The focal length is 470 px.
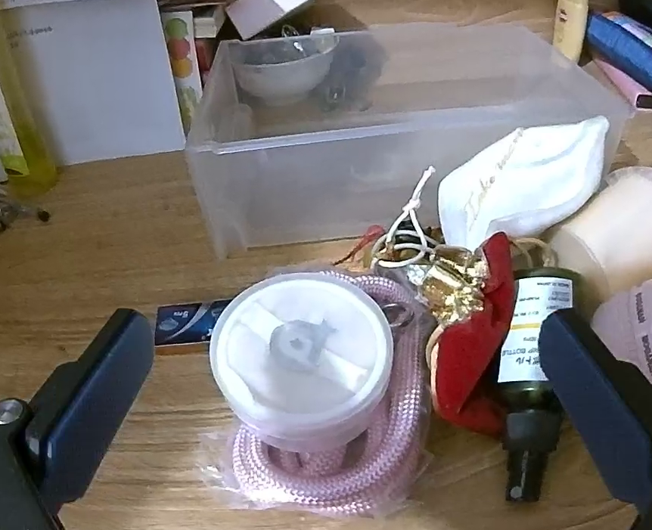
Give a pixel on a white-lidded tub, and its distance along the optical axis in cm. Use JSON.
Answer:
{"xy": [302, 357], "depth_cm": 15.8}

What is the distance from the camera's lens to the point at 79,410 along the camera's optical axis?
0.247 feet

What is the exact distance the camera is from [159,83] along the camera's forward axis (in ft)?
1.042

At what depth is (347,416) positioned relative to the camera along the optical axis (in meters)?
0.147

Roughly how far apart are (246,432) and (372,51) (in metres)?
0.292

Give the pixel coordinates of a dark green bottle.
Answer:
[529, 351]

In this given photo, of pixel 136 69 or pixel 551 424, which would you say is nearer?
pixel 551 424

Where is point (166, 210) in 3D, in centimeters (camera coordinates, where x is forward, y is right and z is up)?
(30.5, -11.0, 3.5)

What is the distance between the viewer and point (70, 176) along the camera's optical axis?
1.124ft

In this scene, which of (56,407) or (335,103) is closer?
(56,407)

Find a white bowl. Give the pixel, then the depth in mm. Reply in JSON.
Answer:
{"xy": [283, 70], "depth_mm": 345}

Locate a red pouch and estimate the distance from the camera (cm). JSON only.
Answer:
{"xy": [472, 357], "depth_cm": 15.8}

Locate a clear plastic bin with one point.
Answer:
(589, 85)

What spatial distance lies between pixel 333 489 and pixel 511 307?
0.093m

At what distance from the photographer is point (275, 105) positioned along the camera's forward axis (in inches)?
14.47

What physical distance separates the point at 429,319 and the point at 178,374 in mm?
120

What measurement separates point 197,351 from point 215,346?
6.8 cm

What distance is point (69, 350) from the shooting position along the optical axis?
0.224m

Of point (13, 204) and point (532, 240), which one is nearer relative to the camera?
point (532, 240)

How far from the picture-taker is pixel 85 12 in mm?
269

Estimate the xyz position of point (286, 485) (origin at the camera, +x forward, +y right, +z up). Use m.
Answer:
(0.152, -0.014, -0.079)

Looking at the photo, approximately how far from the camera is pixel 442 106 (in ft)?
1.245
